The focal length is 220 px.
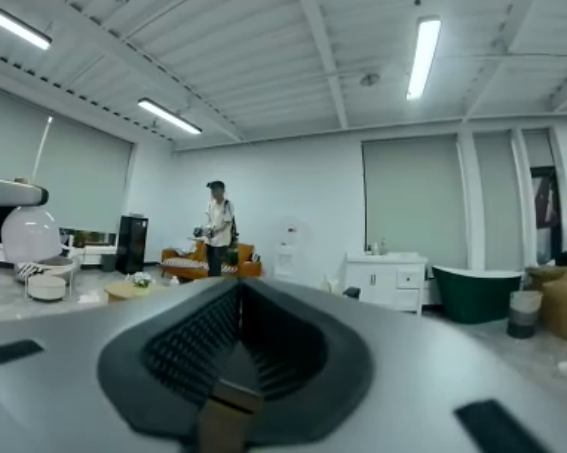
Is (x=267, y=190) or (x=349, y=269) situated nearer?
(x=349, y=269)

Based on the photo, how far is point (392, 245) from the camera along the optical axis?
319.8 cm

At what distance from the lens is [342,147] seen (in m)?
3.37

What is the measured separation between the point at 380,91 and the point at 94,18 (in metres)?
3.28

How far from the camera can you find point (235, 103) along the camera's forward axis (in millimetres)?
2750

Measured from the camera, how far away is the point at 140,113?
296.7 cm

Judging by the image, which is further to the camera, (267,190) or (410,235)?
(267,190)

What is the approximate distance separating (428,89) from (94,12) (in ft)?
12.42

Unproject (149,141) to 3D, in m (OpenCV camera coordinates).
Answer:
(-2.723, -1.638, 3.786)

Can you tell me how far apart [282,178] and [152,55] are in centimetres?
263.5

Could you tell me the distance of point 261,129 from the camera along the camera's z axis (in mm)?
3614

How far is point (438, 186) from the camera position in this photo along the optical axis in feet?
9.82

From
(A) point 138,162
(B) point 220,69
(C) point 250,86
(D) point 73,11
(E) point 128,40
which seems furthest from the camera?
(A) point 138,162

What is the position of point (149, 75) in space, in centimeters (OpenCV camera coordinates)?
(-144.1, -160.8, 177.1)

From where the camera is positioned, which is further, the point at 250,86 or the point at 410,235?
the point at 410,235

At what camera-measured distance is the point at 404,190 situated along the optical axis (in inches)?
123.68

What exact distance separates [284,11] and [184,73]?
54.90 inches

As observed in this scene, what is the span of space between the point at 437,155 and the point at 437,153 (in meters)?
0.02

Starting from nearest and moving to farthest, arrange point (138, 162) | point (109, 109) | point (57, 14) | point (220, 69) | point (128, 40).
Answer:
1. point (57, 14)
2. point (128, 40)
3. point (220, 69)
4. point (109, 109)
5. point (138, 162)

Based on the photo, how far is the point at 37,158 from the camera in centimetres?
211.8

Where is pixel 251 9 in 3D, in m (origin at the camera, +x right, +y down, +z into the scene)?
(-0.179, -1.676, 1.224)

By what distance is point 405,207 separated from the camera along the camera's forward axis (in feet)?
10.31

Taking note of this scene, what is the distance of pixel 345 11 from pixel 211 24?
1147mm
